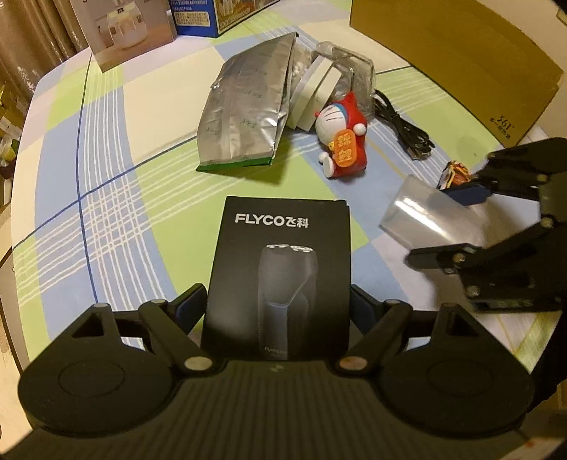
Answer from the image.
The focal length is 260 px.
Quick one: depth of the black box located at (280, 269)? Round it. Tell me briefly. Around 14 cm.
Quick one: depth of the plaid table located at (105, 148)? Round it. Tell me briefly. Around 25 cm.
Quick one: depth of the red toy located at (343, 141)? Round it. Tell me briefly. Around 20 cm.
